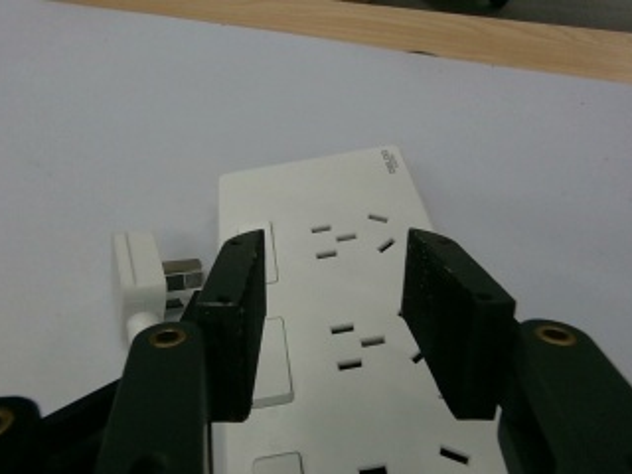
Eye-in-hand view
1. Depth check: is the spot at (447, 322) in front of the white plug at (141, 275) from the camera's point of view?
yes
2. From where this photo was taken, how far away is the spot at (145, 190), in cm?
Approximately 22.9cm.
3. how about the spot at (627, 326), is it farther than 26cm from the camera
no
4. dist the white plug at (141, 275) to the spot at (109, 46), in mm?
roughly 261mm
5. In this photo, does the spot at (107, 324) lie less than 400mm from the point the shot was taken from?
yes
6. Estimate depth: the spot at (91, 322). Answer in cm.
18.3cm or so.
